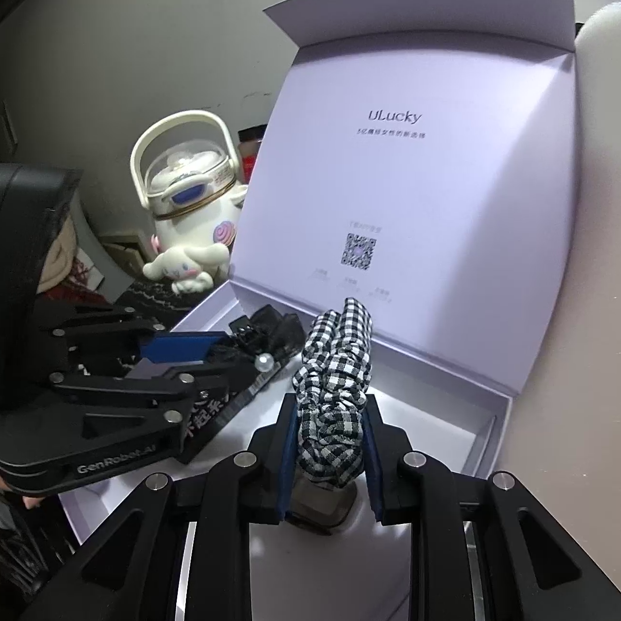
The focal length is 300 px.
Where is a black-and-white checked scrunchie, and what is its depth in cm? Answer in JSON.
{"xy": [331, 383], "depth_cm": 11.3}
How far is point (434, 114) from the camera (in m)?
0.131
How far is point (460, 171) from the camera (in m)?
0.130
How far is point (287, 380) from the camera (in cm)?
22.1
